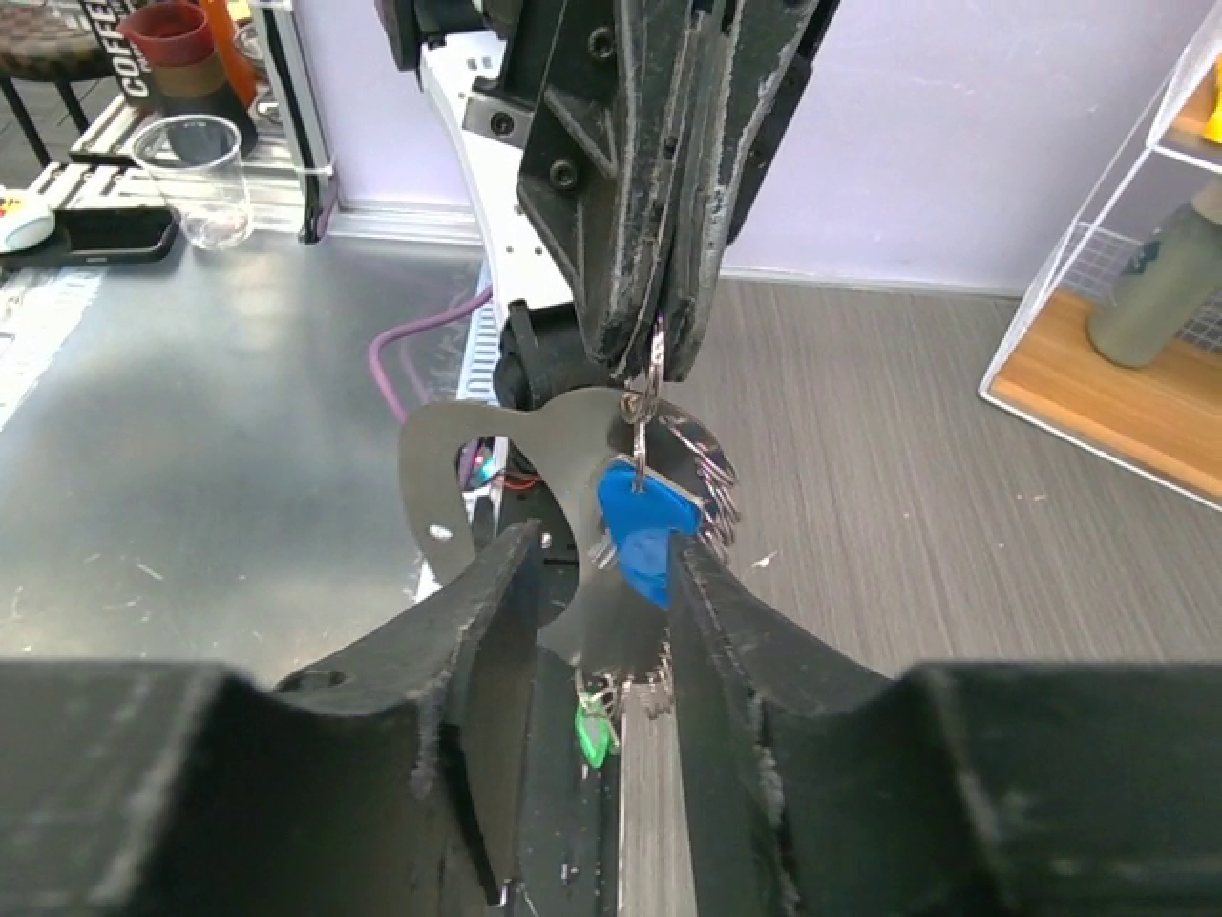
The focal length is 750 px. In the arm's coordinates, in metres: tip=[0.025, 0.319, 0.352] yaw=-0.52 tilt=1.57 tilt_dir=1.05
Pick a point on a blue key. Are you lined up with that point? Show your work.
Blue key: at (642, 516)
Spot straight below the gripper: (565, 882)
Offset right in the picture ~ 0.008 m
Offset up in the picture ~ 0.006 m
Picture right, in the arm's axes = (cos(yaw), sin(yaw)) = (cos(-0.52), sin(-0.52)) = (0.868, -0.497)
Picture up, in the arm's axes = (-sin(yaw), cos(yaw)) = (0.497, 0.868)
Move = offset right * picture right + offset up * picture up = 0.008 * (0.868, -0.497) + 0.006 * (0.497, 0.868) = (0.010, 0.001) m
Goal = tip + move = (0.025, 0.319) + (0.010, 0.001) = (0.035, 0.320) m
Length of the move = sqrt(0.010**2 + 0.001**2) = 0.010 m
Lined up (within 0.02 m)? 0.010 < 0.02, so yes
